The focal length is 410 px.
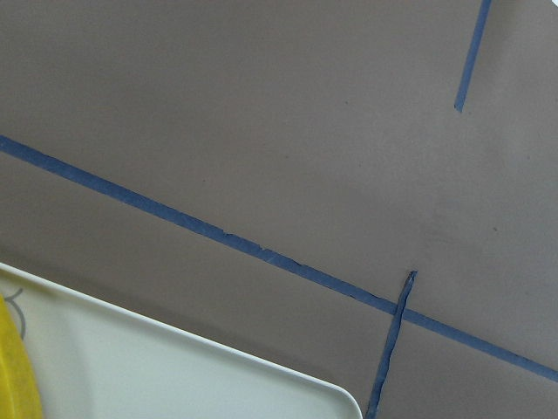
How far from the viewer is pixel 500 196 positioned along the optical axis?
40.2 cm

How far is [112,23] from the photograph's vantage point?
30.3cm

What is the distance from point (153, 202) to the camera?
0.971 ft

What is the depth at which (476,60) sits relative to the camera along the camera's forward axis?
41.5cm

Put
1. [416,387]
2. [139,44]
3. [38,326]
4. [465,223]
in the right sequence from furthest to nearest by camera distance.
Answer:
[465,223] → [416,387] → [139,44] → [38,326]

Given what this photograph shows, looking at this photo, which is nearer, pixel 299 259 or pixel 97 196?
pixel 97 196

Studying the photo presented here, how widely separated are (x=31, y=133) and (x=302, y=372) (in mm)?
261

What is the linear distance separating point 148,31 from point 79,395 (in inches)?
10.38

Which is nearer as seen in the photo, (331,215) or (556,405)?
(331,215)

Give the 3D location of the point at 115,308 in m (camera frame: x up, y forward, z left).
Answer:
(-0.065, 0.271, 0.109)

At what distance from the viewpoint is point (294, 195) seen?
13.06 inches

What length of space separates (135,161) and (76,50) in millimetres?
91

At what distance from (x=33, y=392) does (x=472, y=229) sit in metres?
0.372

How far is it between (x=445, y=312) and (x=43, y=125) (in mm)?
356

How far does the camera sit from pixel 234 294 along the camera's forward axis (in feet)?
1.003

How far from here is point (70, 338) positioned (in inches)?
10.45

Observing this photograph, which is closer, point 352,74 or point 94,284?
point 94,284

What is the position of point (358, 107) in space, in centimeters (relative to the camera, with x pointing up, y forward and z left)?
(9.3, 36.3, -7.1)

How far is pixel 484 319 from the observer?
0.377 meters

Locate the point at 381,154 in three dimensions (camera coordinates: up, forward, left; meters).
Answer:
(0.052, 0.364, -0.091)

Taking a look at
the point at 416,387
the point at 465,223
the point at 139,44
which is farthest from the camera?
the point at 465,223

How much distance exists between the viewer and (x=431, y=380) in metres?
0.350

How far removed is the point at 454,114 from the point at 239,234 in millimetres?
246
